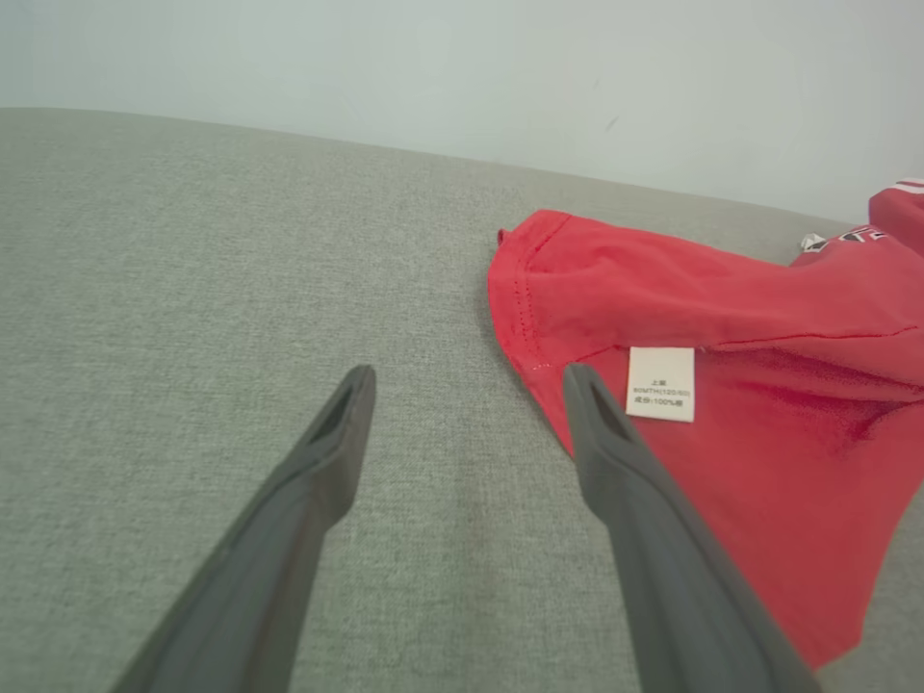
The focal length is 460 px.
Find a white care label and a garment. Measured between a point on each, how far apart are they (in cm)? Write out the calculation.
White care label: pixel (659, 367), depth ≈ 18.7 cm
Garment: pixel (852, 388), depth ≈ 19.8 cm
Gap across the image ≈ 9.3 cm
Depth gap = 19.8 − 18.7 = 1.1 cm
Total distance = √(gap across the image² + depth gap²) = √(9.3² + 1.1²) = 9.4 cm
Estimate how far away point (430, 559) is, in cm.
14.6
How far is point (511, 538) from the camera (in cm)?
15.4
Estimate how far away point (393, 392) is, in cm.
18.1
